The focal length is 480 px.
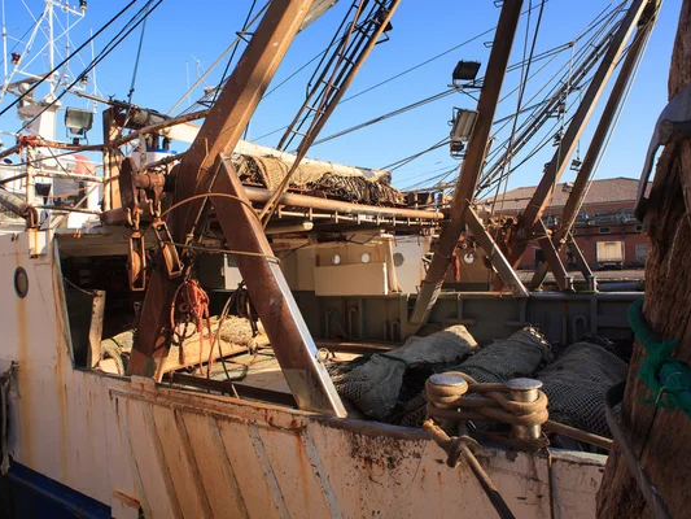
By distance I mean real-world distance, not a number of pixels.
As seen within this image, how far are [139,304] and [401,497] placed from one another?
3.06 m

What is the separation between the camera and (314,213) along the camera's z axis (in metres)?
4.71

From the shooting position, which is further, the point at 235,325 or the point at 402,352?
the point at 235,325

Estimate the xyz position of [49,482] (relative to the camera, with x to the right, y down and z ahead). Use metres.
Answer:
(-3.12, 2.35, 5.04)

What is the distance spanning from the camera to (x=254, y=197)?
3783 millimetres

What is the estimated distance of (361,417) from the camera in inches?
141

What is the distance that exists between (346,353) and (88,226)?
11.6 feet

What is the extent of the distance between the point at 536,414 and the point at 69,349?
14.1 ft

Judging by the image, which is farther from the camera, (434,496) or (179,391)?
(179,391)

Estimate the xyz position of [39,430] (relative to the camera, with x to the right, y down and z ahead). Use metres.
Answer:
(-3.26, 1.82, 5.09)

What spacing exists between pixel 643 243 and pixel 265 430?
107 ft

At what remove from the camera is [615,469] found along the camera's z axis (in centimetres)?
137

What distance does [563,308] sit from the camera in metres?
5.62

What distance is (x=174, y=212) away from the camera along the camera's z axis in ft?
13.0

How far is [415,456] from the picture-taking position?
8.47 feet

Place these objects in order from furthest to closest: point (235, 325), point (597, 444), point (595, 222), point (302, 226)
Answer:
point (595, 222), point (235, 325), point (302, 226), point (597, 444)

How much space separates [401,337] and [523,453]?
4541 mm

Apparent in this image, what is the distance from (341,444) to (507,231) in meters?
6.72

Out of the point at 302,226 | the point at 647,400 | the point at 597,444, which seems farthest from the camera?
the point at 302,226

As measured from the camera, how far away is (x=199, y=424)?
3.48 m

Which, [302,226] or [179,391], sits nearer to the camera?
[179,391]

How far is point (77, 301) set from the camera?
17.7 feet

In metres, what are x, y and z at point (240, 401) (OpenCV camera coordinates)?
(-0.72, 0.97, 3.30)
